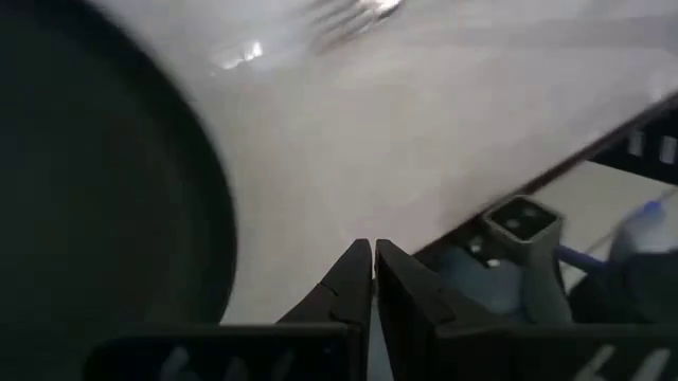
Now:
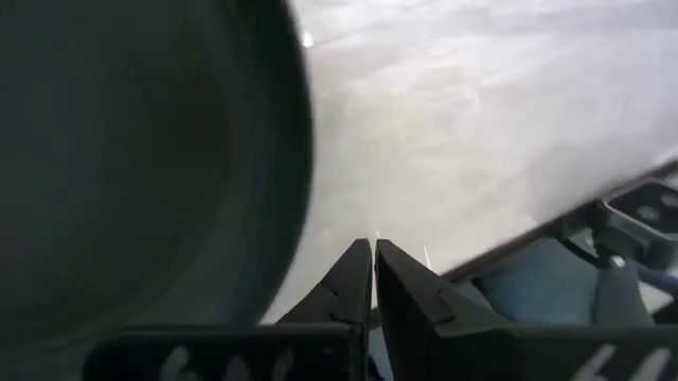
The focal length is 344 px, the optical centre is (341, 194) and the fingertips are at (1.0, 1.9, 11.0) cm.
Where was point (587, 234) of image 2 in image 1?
[475, 241]
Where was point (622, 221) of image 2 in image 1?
[495, 232]
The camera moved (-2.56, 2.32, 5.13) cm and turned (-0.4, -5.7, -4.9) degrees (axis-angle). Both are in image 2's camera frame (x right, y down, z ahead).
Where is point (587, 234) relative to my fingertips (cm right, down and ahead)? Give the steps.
Same point in image 1: (475, 241)
Lens distortion: small
With the camera's turn undone = (475, 241) rotated by (0.4, 5.7, 4.9) degrees = (511, 254)
Disparity in x = 511 - 587 = -76 px
Pixels from centre = 511 - 341 = 170 px
Depth = (focal length × move right - pixels from centre × move ahead) / disparity = (344 × (-2.56) - 170 × 5.13) / (-76) = (-880.64 - 872.1) / (-76) = -1752.74 / (-76) = 23.1 cm
Right of the camera ≈ 16.7 cm
Down from the camera ≈ 2.7 cm
From the fingertips = (right, down, depth) - fingertips = (16.7, 2.7, 23.1) - (1.0, 1.9, 11.0) = (15.7, 0.8, 12.1) cm
Would closing now pinch that exact spot? no
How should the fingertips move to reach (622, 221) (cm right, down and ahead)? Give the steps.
Same point in image 1: (495, 232)
Lens distortion: small
With the camera's turn undone = (495, 232) rotated by (0.4, 5.7, 4.9) degrees = (534, 247)
Disparity in x = 534 - 622 = -88 px
Pixels from centre = 534 - 341 = 193 px
Depth = (focal length × move right - pixels from centre × move ahead) / disparity = (344 × (-2.56) - 193 × 5.13) / (-88) = (-880.64 - 990.09) / (-88) = -1870.73 / (-88) = 21.3 cm
Right of the camera ≈ 17.6 cm
Down from the camera ≈ 1.7 cm
From the fingertips = (right, down, depth) - fingertips = (17.6, 1.7, 21.3) - (1.0, 1.9, 11.0) = (16.6, -0.2, 10.3) cm
Would closing now pinch that exact spot? no
